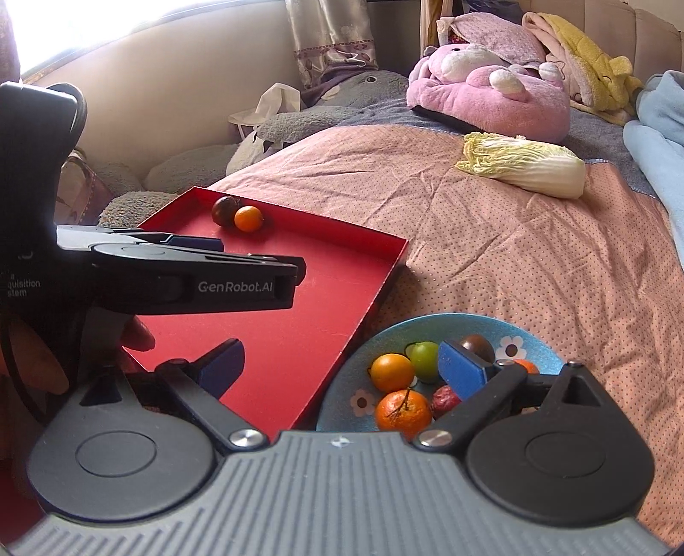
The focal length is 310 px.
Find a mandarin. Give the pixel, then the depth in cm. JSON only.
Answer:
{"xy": [402, 411], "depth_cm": 19.3}

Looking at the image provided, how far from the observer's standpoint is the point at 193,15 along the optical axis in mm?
907

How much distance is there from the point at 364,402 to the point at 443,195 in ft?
0.985

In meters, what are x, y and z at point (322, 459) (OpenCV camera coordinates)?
(-0.003, 0.034, 0.050)

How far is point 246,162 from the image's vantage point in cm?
99.0

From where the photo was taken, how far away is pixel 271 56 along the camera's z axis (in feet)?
4.198

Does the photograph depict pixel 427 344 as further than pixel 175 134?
No

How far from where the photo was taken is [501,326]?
9.57 inches

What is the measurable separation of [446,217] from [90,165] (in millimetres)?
1170

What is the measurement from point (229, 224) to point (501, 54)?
1102 mm

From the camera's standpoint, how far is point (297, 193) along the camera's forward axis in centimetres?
45.2

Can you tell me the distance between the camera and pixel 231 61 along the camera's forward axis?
1151mm

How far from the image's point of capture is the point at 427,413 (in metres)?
0.194

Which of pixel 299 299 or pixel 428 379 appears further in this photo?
pixel 299 299

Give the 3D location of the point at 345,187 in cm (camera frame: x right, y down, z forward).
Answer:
(0.6, -11.6, 45.2)

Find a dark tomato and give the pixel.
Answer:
(477,347)

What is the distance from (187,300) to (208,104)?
1.390 meters

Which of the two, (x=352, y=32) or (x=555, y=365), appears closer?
(x=555, y=365)

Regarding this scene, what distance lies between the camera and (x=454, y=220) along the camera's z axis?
0.375 meters

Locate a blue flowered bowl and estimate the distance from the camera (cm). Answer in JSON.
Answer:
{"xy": [428, 319], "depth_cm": 25.6}

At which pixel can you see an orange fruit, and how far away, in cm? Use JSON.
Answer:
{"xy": [392, 372], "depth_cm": 21.8}
